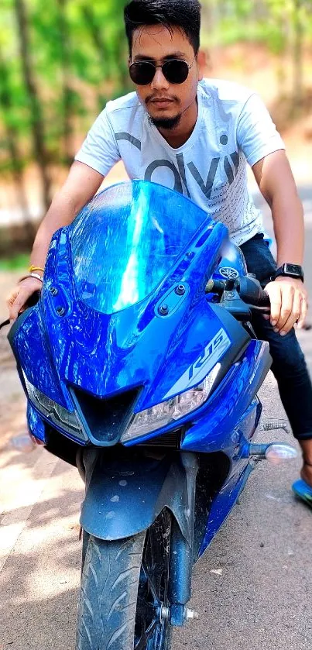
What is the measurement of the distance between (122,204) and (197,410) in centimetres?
70

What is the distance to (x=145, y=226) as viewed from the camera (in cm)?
211

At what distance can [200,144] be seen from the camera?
2723 millimetres

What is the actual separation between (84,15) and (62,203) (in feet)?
48.3

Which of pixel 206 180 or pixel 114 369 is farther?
pixel 206 180

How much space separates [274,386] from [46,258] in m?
1.06

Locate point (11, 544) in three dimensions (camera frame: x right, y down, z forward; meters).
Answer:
(-0.63, 0.95, 3.23)

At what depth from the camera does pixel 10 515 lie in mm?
3490

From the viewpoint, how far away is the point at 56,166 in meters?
16.2

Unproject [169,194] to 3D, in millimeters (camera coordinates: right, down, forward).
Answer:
(39, -391, 2229)

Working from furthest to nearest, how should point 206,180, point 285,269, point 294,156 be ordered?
1. point 294,156
2. point 206,180
3. point 285,269

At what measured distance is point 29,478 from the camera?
3893mm

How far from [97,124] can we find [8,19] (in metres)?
14.3

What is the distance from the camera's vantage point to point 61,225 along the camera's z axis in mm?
2826

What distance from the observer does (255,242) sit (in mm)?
3076

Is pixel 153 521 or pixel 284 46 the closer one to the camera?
pixel 153 521

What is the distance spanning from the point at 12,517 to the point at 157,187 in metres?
1.93

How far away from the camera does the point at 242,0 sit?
3159cm

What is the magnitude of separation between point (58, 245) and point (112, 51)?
54.0 feet

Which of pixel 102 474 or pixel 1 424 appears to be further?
pixel 1 424

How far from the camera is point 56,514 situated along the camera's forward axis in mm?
3473

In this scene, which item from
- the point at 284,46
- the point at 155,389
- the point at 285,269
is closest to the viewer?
the point at 155,389

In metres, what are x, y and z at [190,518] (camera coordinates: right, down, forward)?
(0.10, 0.54, 2.08)
